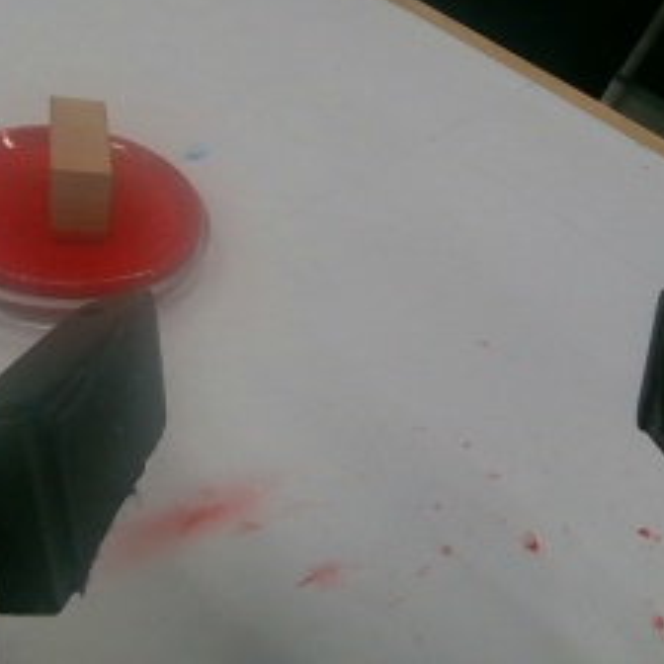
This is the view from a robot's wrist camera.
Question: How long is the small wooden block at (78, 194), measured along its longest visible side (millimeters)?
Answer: Roughly 39 millimeters

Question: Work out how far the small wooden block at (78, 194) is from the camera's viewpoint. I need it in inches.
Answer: Roughly 6.6 inches

